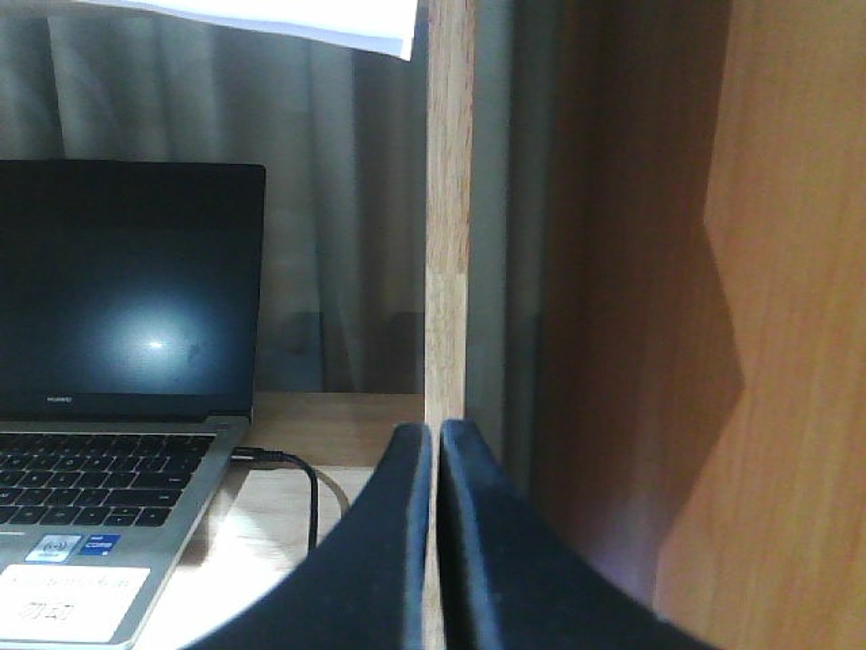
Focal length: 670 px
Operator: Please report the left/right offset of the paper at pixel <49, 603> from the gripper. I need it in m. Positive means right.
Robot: -0.200
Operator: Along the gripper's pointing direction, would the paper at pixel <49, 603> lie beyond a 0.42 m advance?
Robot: no
